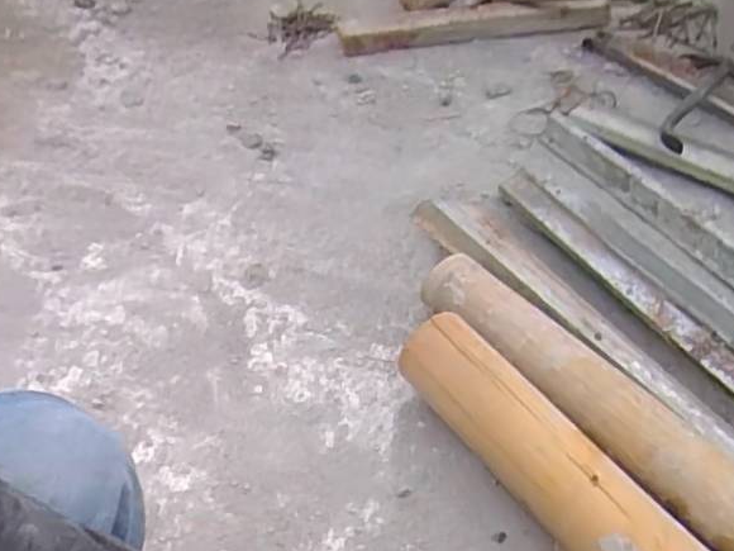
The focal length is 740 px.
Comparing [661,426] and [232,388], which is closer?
[661,426]

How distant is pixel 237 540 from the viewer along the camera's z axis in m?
0.623

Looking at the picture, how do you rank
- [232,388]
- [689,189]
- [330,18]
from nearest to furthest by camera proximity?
[232,388] → [689,189] → [330,18]

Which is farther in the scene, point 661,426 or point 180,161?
point 180,161

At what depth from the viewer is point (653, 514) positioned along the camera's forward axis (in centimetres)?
51.4

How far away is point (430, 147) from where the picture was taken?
3.108 ft

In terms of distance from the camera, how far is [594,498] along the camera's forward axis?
1.725 feet

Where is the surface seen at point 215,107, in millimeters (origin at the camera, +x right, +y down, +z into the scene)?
(-200, -225, 1019)

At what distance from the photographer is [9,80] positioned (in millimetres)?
1078

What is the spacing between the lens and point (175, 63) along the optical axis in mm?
1106

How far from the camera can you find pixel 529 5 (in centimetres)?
106.9

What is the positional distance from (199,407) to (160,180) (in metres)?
0.332

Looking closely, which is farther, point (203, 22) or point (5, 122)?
point (203, 22)

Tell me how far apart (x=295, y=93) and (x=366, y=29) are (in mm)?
155

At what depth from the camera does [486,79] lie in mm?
1062

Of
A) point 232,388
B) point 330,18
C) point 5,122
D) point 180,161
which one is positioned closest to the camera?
point 232,388

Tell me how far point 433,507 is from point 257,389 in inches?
8.17

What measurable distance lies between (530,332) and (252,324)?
291mm

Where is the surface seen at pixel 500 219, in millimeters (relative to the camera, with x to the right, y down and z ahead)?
(152, -63, 833)

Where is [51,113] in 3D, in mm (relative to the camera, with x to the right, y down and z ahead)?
(-421, -217, 1042)

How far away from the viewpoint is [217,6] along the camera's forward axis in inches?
46.87

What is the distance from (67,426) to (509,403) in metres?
0.323

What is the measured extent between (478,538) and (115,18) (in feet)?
3.136
